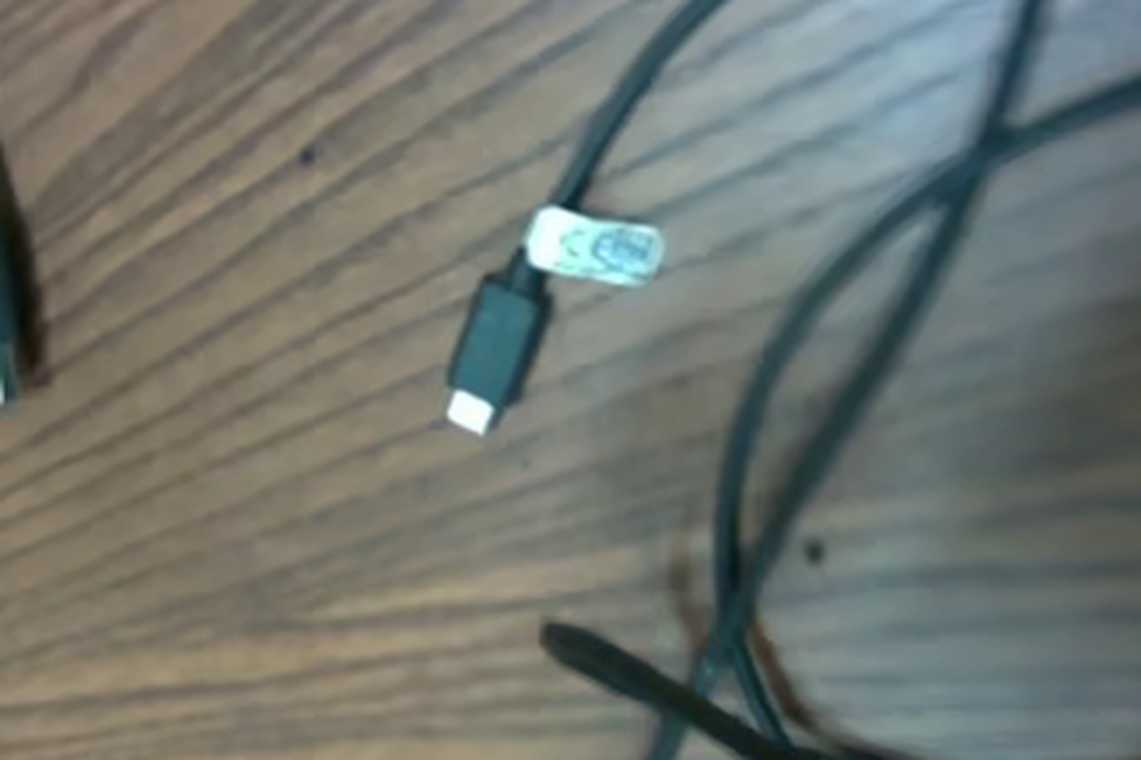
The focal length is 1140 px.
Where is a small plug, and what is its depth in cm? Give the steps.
Pixel: (505, 323)
Endpoints: (465, 430), (527, 266)
Size in pixels = sqrt((527 - 465)**2 + (430 - 266)**2) = 175 px
True size ~ 3.1 cm
Distance from the camera = focal length * true size / size in pixels = 1140 * 3.1 / 175 = 20.2 cm
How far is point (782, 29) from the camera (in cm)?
16.6
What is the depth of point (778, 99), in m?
0.170
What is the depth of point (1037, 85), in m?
0.155
